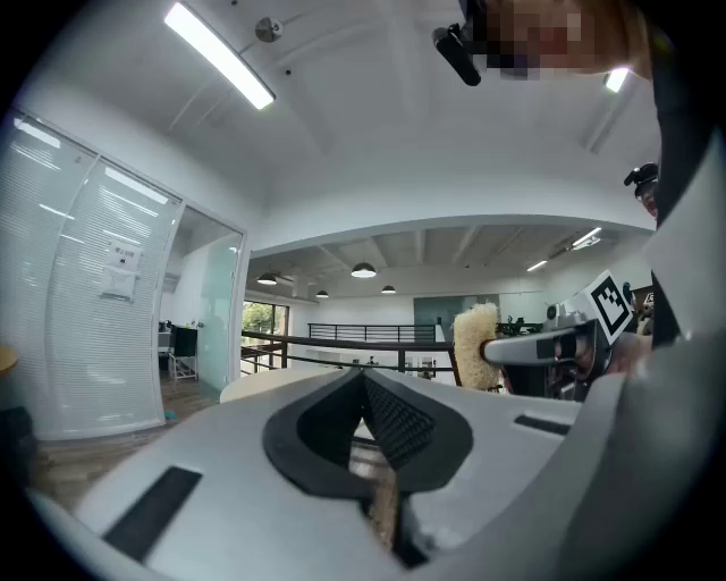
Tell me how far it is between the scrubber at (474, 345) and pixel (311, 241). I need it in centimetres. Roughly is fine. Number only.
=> 205
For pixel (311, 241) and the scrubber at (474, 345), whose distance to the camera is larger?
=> pixel (311, 241)
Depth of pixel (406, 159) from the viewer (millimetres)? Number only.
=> 1710
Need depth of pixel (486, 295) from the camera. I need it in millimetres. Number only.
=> 5939
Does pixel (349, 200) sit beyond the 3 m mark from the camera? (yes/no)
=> no
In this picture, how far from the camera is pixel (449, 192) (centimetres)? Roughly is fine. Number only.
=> 148
